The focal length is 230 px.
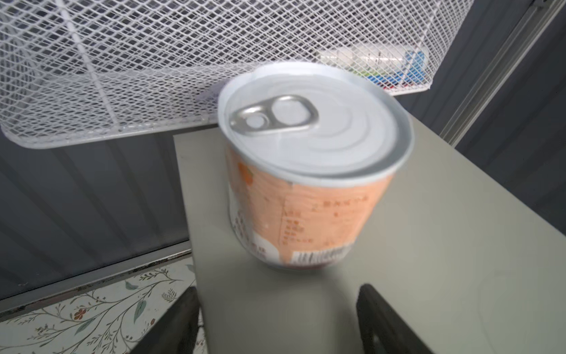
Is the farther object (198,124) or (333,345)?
(198,124)

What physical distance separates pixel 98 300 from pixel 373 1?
22.03 inches

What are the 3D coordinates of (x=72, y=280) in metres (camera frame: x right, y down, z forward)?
(-0.394, 0.180, 0.423)

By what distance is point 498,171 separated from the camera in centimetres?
57.7

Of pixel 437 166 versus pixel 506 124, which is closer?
pixel 437 166

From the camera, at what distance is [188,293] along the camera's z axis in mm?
87

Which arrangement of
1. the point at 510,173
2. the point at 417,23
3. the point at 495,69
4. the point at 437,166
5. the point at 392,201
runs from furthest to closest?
the point at 510,173
the point at 495,69
the point at 417,23
the point at 437,166
the point at 392,201

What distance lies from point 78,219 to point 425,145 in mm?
479

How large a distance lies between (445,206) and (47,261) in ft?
1.887

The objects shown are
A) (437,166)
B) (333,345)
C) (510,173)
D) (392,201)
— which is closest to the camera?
(333,345)

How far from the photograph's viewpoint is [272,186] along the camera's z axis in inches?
2.79

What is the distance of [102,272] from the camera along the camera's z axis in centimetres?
43.5

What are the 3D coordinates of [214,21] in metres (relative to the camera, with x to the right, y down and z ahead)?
(-0.046, -0.098, 0.148)

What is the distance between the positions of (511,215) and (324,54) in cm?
18.0

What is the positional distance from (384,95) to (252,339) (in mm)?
111

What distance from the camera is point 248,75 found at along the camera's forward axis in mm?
103

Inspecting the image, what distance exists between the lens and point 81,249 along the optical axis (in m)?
0.400

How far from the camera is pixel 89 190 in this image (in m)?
0.328

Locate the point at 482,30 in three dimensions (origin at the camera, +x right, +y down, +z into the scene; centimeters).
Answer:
(37.9, -26.1, 43.1)

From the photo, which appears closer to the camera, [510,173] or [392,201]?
[392,201]

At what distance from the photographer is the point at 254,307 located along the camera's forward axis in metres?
0.100

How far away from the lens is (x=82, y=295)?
399 millimetres

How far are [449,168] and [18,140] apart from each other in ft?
0.974
